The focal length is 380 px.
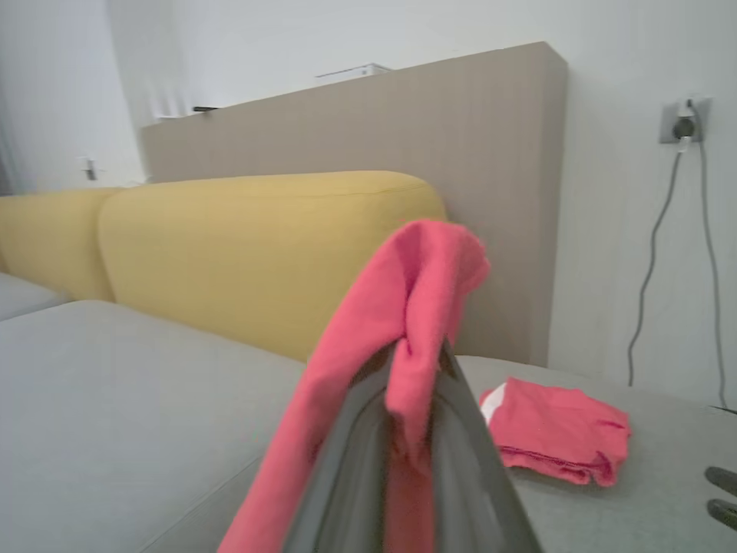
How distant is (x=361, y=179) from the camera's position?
724 millimetres

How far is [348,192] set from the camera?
683 millimetres

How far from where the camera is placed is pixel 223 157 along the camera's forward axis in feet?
4.23

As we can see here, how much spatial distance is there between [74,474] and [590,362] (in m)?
1.19

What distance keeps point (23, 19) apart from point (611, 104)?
2570mm

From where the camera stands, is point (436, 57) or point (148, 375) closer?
point (148, 375)

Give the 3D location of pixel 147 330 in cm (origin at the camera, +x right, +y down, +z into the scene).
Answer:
(-51.6, 12.8, 91.9)

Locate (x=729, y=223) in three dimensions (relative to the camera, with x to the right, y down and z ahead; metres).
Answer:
(0.852, -0.128, 0.791)

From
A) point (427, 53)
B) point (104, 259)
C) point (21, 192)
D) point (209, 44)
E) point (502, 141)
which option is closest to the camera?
point (502, 141)

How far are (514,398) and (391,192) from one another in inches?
16.42

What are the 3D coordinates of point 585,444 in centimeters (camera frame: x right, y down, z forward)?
(21.7, 16.9, 34.8)

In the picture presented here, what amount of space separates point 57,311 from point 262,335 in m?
0.69

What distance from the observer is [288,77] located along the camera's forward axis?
1367mm

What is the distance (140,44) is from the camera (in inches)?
59.87

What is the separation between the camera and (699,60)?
75.1cm

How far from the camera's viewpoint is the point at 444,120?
0.81m

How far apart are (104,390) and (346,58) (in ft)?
3.64

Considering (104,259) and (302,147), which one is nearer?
(302,147)

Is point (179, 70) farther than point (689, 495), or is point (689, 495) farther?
point (179, 70)

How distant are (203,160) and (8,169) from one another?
226.1 centimetres

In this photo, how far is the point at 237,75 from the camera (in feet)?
4.94

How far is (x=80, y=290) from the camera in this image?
4.710ft

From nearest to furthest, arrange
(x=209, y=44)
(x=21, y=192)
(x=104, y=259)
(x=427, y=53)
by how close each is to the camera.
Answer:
(x=427, y=53) → (x=104, y=259) → (x=209, y=44) → (x=21, y=192)
